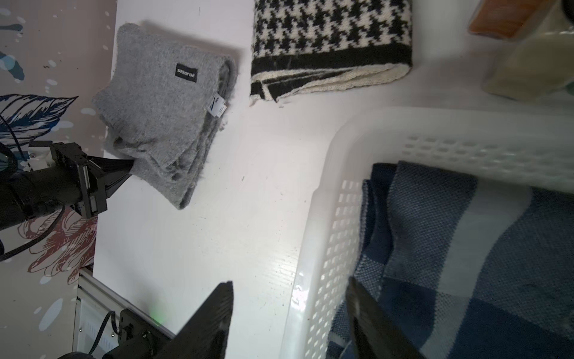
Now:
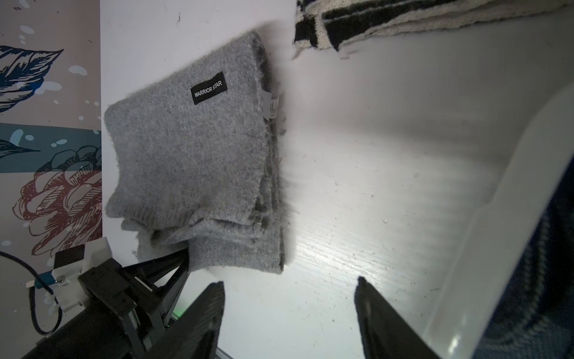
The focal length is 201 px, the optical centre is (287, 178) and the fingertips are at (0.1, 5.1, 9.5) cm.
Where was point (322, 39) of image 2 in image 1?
[267, 94]
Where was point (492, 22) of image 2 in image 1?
[363, 87]
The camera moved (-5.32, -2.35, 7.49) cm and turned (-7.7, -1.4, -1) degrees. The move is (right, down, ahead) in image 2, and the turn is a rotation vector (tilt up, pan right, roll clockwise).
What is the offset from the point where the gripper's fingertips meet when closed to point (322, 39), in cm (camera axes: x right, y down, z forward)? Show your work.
Same point in image 1: (267, 94)
Lens distortion: small
With the camera's turn undone = (267, 94) rotated by (7.7, 1.4, 1) degrees = (273, 60)
Parallax in x = 273 - 322 = -49 px
Pixels from centre = 273 - 287 = -14 px
Depth = (focal length * move right - pixels from centre * move ahead) / parallax = (201 * (-5.32) - (-14) * 7.49) / (-49) = (-1069.32 - (-104.86)) / (-49) = -964.46 / (-49) = 19.7 cm
Right of the camera ≈ 3.5 cm
Down from the camera ≈ -12.7 cm
From the fingertips = (right, down, depth) - fingertips = (3.5, -12.7, 19.7) - (0.1, 5.1, 9.5) = (3.4, -17.8, 10.2) cm
Between the fingers? no
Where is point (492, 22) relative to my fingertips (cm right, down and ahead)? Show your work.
Same point in image 1: (363, 87)
Lens distortion: small
With the camera's turn undone = (363, 87) rotated by (7.7, 1.4, 1) degrees = (377, 53)
Parallax in x = 377 - 492 = -115 px
Pixels from centre = 377 - 287 = 90 px
Depth = (focal length * move right - pixels from centre * move ahead) / parallax = (201 * (-5.32) - 90 * 7.49) / (-115) = (-1069.32 - 674.1) / (-115) = -1743.42 / (-115) = 15.2 cm
Right of the camera ≈ 15.6 cm
Down from the camera ≈ -11.0 cm
From the fingertips = (right, down, depth) - fingertips = (15.6, -11.0, 15.2) - (0.1, 5.1, 9.5) = (15.5, -16.1, 5.7) cm
Between the fingers? no
